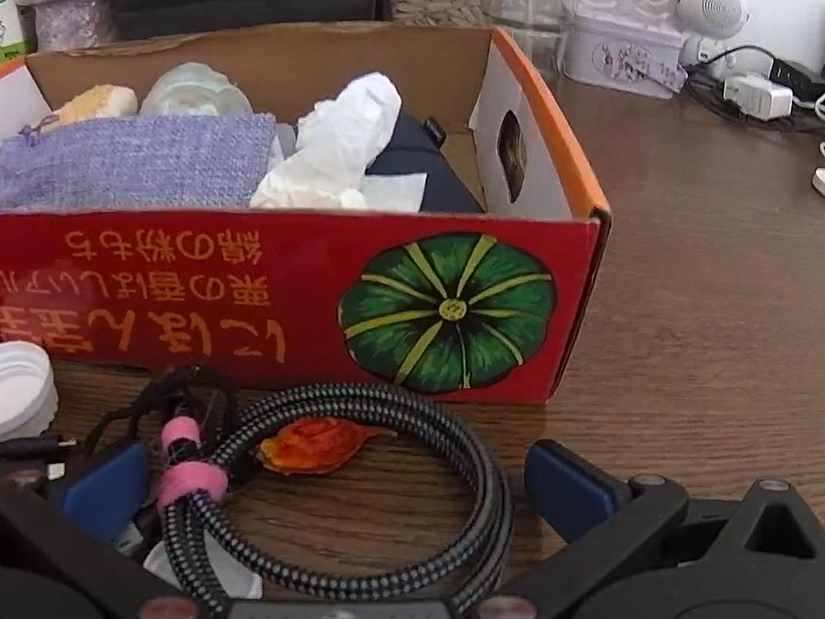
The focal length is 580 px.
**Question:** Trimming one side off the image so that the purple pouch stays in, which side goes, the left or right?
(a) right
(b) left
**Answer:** (a)

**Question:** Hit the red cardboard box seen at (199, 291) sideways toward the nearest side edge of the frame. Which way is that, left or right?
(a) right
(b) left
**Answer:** (b)

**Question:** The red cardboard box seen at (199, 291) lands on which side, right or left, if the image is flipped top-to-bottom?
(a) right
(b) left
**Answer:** (b)

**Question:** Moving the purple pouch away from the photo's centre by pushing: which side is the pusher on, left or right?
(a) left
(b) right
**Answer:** (b)

